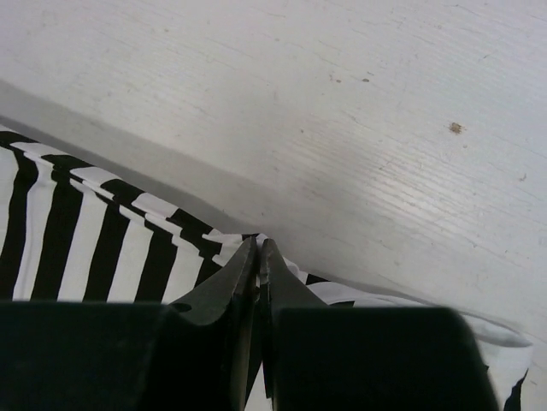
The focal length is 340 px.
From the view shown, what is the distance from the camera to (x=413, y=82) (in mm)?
184

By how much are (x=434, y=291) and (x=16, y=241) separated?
0.286m

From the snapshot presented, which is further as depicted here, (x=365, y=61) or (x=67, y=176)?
(x=67, y=176)

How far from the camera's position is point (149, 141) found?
0.216 m

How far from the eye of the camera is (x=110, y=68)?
217 mm

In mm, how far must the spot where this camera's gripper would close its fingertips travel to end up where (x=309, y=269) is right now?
64

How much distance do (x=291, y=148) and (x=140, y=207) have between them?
9.9 cm

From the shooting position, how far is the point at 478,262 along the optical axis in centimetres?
18.5

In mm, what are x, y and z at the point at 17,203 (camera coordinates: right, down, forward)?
(-185, -5, 238)

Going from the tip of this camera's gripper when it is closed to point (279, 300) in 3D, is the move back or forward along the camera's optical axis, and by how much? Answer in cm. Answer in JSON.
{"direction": "back", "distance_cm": 6.9}

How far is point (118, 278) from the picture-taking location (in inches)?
8.96

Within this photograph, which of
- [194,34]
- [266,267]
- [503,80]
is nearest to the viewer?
[266,267]

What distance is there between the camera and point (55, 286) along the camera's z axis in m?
0.237

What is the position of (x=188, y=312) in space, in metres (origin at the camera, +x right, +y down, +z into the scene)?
(-0.018, 0.022, 0.071)

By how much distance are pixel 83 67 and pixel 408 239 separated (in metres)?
0.235

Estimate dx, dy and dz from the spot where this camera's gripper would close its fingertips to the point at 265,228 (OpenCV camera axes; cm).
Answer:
(0.1, -0.6, 5.7)

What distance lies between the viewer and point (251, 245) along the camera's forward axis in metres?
0.135

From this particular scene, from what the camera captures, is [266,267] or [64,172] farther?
[64,172]

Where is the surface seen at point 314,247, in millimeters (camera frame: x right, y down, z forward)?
(25, 22, 202)

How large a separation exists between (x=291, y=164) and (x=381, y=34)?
88mm

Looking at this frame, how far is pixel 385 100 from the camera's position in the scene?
0.187m

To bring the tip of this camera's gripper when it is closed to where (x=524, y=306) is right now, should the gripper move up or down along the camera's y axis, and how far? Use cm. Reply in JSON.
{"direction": "down", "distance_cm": 3.6}

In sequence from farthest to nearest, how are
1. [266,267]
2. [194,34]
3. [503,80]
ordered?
[194,34] > [503,80] > [266,267]

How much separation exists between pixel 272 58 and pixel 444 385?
0.653ft

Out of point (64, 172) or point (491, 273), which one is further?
point (64, 172)

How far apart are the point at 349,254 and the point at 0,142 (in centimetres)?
24.8

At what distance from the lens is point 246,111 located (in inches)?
7.98
